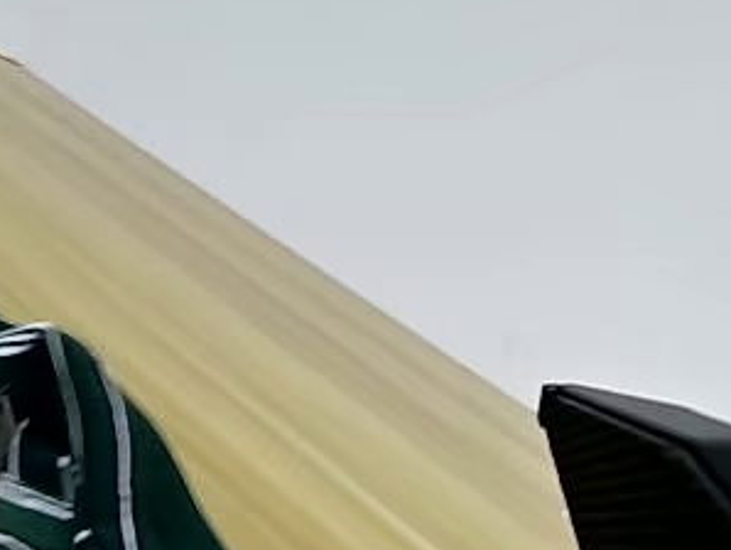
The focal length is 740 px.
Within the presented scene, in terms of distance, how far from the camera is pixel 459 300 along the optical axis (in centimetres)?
64.0

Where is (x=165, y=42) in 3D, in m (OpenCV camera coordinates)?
(-0.181, -0.209, 0.672)

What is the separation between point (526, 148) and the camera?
610 millimetres

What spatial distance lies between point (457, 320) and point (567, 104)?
0.190 metres

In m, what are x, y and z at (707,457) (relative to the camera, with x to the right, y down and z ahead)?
(0.030, 0.016, 0.068)

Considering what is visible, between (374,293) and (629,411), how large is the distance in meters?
0.577

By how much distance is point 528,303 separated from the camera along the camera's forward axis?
0.630 meters

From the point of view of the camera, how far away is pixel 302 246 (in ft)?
2.192

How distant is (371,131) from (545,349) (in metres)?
0.233

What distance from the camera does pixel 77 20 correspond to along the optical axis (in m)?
0.690

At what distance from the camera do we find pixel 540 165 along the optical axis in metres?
0.610

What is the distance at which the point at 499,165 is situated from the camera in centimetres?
61.8

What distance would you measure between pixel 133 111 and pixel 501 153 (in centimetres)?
33.5

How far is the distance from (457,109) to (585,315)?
7.70 inches

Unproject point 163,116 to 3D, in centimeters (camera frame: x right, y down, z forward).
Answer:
(-18.7, -14.6, 68.2)

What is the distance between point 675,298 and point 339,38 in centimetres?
33.7

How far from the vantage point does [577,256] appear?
614 mm

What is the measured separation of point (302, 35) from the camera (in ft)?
2.103
